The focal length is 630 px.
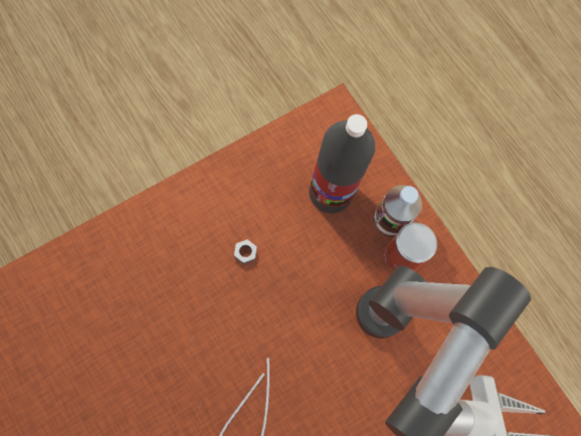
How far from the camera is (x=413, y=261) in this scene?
1111 mm

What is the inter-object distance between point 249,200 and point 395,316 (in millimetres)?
398

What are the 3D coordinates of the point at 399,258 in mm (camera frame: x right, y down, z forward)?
(197, 74, 1135)

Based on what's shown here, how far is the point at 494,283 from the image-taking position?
78.1 cm

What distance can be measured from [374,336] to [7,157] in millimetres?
1476

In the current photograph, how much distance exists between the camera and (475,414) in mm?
865

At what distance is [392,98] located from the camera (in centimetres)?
225.3

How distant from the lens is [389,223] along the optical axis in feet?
3.817

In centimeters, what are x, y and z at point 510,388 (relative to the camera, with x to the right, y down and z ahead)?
(41.0, 31.8, 116.1)

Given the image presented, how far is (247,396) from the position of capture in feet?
3.684

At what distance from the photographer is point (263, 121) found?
7.189 feet

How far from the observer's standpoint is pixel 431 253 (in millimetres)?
1113

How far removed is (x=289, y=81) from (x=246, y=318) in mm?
1269

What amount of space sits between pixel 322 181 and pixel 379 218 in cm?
15.2

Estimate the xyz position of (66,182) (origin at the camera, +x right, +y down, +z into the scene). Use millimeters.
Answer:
(-719, -115, 2078)

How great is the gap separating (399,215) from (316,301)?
0.227 m

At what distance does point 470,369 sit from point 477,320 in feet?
0.249

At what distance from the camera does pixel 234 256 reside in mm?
1189
